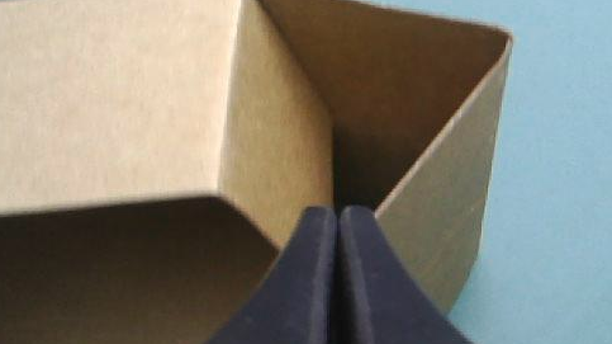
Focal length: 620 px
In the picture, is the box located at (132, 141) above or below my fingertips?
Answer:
Above
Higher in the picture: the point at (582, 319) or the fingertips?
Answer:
The fingertips
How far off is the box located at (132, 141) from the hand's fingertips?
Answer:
About 4.1 inches
